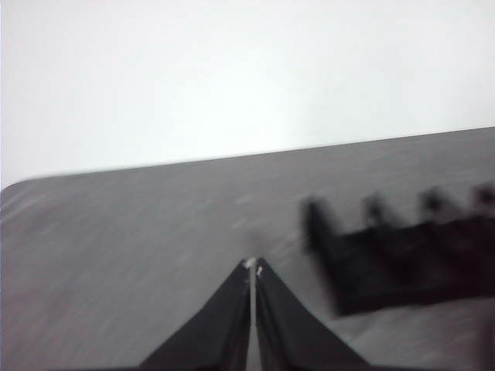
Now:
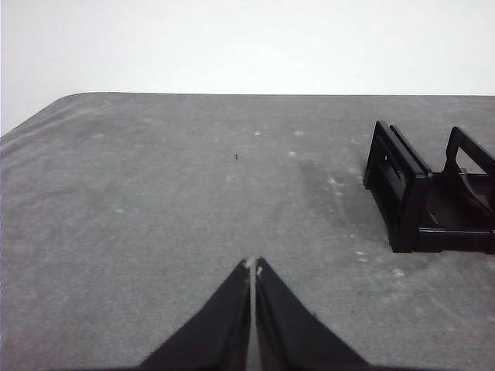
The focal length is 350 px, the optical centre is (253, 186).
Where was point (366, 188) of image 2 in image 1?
[310, 251]
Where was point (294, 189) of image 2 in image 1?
hidden
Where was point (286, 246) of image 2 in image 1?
hidden
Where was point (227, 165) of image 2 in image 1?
[181, 244]
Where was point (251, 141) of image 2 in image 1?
[201, 213]
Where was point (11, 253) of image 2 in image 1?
out of view
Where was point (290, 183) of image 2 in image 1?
[242, 256]
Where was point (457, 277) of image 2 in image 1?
[393, 331]
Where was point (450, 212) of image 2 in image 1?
[381, 266]
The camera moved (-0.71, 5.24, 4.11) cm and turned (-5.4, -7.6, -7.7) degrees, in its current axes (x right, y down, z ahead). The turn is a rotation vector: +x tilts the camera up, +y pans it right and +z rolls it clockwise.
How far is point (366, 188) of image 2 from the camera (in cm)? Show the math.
In image 1: (310, 251)
Lens distortion: small
Without the rotation = (310, 251) rotated by (5.4, 7.6, 7.7) degrees = (350, 229)
Shift in y = 229 − 188 = 41 px
Pixels from centre = 229 − 186 = 43 px
Depth = (focal length × move down − pixels from centre × move ahead) ÷ shift = (350 × 5.24 − 43 × 4.11) ÷ 41 = (1834 − 176.73) ÷ 41 = 1657.27 ÷ 41 = 40.4 cm
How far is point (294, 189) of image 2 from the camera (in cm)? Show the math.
In image 1: hidden, so can't triangulate
Depth by eye ≈ 40.2 cm
